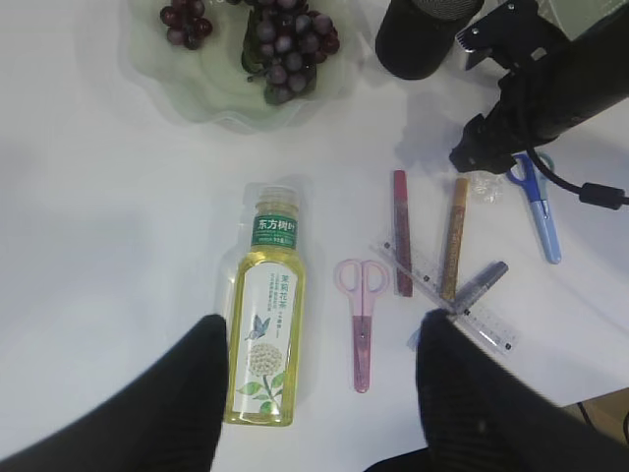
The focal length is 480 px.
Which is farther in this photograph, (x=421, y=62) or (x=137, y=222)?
(x=421, y=62)

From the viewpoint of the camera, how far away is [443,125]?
0.533 meters

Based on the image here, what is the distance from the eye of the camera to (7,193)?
0.452 meters

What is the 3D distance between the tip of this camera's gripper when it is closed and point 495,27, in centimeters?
32.3

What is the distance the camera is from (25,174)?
1.505 ft

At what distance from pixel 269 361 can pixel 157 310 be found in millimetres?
126

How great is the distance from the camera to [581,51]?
310 millimetres

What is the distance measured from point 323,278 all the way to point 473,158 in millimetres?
183

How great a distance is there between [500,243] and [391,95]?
19.6 centimetres

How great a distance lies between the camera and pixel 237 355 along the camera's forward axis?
0.388m

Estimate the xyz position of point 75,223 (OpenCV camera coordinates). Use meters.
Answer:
(-0.223, 0.004, 0.454)

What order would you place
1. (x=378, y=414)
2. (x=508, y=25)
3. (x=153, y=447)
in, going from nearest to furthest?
(x=153, y=447) < (x=508, y=25) < (x=378, y=414)

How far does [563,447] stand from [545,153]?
534 mm

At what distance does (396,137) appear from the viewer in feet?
1.711

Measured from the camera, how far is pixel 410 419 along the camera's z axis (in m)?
0.451

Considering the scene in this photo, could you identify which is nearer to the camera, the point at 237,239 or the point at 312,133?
the point at 237,239

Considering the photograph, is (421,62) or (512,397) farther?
(421,62)

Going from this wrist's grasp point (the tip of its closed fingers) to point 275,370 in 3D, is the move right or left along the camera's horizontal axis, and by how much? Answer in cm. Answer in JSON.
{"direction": "left", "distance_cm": 3.4}

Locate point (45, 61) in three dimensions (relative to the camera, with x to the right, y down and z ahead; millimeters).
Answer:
(-270, -158, 489)

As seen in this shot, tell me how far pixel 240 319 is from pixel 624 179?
0.452 meters

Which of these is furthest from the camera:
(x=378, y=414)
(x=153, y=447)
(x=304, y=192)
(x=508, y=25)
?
(x=304, y=192)

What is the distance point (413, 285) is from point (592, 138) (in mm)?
278

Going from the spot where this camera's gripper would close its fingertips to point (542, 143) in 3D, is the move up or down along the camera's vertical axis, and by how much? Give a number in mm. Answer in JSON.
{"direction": "up", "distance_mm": 93}

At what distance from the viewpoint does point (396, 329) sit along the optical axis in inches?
18.49

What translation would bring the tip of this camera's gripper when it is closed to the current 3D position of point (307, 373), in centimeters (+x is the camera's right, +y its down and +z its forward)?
(-1.0, 11.1, 32.8)

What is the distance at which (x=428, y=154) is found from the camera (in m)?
0.521

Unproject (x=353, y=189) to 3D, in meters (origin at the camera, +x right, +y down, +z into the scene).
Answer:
(0.040, -0.031, 0.500)
